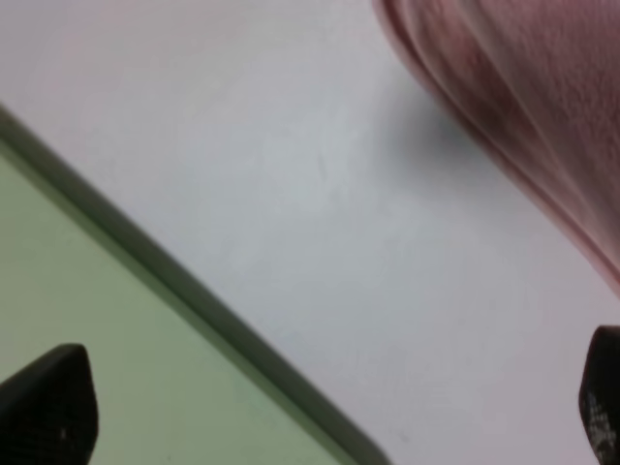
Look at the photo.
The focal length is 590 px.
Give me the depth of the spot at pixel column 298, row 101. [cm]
20.0cm.

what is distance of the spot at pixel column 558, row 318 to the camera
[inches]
7.7in.

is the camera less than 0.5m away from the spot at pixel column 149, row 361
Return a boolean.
True

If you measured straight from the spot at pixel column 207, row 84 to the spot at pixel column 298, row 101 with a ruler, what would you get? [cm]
3.5cm.

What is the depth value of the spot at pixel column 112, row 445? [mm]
299mm.

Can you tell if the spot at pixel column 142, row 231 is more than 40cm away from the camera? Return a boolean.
False

